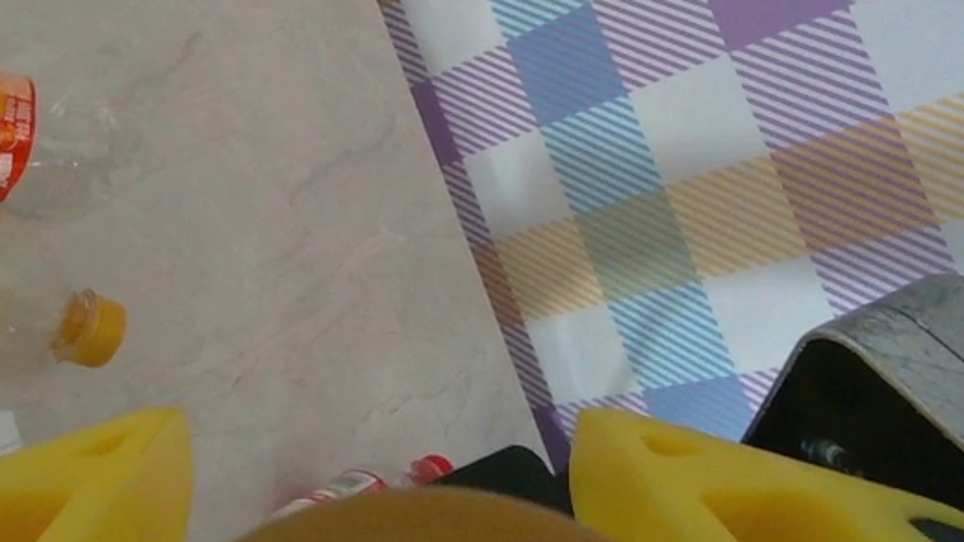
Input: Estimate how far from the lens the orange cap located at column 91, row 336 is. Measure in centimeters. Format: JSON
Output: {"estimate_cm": 30.8}
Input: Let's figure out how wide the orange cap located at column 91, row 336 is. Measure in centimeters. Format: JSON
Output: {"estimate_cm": 2.6}
